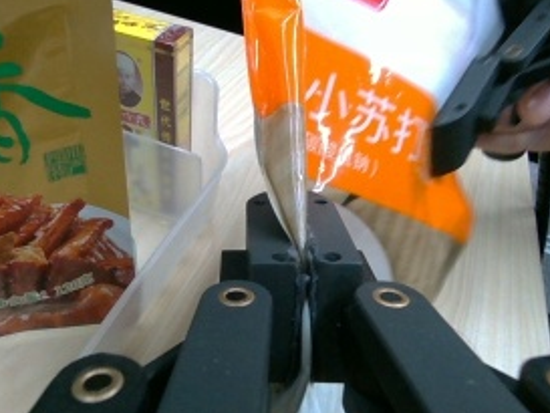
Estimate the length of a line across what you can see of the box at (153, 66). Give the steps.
Real span ≈ 6.4 cm
Edge pixels: (153, 19), (153, 135)
Apparent span = 135 - 19 = 116 px
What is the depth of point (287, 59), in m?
0.090
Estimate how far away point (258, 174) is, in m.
0.348
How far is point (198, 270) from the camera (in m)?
0.268
